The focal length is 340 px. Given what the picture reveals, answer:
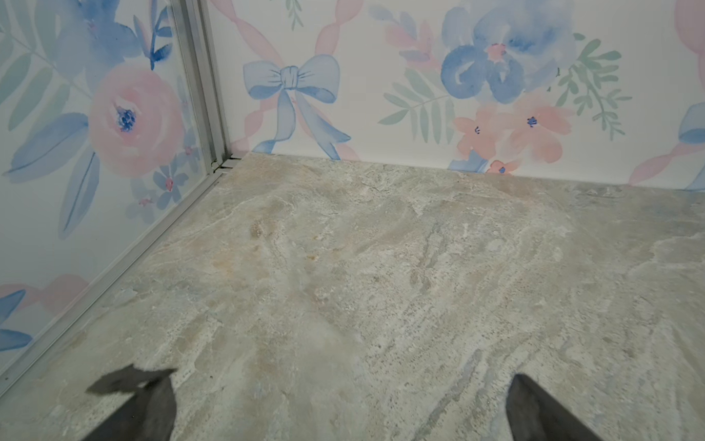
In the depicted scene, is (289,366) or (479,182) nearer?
(289,366)

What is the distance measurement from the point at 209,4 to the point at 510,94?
388 millimetres

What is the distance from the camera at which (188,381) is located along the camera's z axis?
22.6 centimetres

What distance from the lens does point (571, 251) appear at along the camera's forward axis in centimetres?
32.2

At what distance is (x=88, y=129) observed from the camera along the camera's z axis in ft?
1.02

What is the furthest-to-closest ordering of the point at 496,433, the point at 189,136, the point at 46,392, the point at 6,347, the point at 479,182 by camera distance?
the point at 189,136, the point at 479,182, the point at 6,347, the point at 46,392, the point at 496,433

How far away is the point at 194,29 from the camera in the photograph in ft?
1.34

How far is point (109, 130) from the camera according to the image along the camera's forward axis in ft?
1.09

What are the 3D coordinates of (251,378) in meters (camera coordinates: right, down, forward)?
(-0.065, 0.093, 0.227)

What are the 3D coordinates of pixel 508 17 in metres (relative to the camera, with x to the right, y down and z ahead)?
(0.173, -0.212, 0.369)

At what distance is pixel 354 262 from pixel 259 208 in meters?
0.13

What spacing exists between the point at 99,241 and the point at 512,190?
1.459ft

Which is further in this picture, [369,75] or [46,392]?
[369,75]

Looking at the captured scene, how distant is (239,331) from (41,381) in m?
0.13

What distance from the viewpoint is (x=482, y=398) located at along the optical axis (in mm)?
218

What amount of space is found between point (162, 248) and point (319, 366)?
0.20 metres

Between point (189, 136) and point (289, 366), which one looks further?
point (189, 136)

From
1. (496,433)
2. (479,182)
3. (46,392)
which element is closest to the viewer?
(496,433)

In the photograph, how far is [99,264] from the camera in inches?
13.39

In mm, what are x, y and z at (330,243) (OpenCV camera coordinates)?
(-21, 19, 330)

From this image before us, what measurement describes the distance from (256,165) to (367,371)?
305 mm

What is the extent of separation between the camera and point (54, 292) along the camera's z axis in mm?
301

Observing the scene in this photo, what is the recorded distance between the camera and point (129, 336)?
0.834 feet
